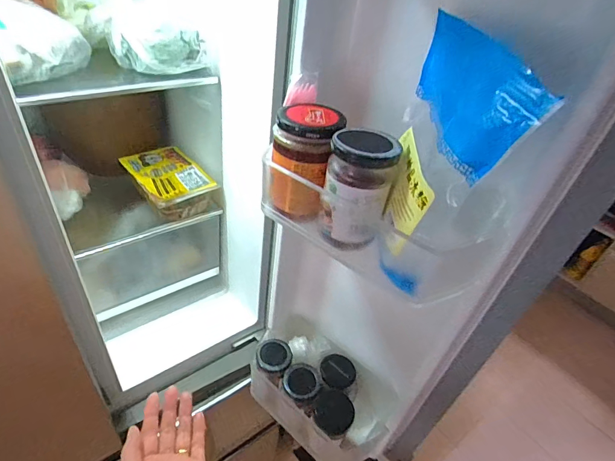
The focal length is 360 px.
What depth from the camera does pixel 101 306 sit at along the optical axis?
703 mm

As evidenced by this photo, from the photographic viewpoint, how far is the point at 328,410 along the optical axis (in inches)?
21.24

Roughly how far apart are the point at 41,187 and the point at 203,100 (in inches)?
12.73

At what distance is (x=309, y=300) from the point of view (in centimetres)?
62.0

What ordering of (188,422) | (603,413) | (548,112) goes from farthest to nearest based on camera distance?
1. (603,413)
2. (188,422)
3. (548,112)

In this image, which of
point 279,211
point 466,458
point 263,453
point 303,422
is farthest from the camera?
point 466,458

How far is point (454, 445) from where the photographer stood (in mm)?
1517

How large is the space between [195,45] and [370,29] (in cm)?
29.0

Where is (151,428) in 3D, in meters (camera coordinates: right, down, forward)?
(-0.180, 0.227, 0.408)

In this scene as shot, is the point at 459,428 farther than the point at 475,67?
Yes

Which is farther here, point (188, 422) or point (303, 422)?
point (303, 422)

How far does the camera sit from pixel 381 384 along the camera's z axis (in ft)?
1.984

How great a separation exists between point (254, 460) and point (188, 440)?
1076mm

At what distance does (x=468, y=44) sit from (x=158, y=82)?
1.575 ft

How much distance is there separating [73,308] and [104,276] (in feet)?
0.745

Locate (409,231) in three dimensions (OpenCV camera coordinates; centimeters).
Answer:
(7.9, 0.1, 28.9)

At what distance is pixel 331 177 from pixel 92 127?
22.73 inches

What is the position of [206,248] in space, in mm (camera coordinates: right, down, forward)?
(-229, 40, 805)

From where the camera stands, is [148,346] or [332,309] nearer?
[332,309]

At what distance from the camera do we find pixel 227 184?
2.170ft

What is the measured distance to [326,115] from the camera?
13.49 inches

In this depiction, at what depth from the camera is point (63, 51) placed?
44.5 centimetres

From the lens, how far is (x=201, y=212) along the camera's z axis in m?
0.689
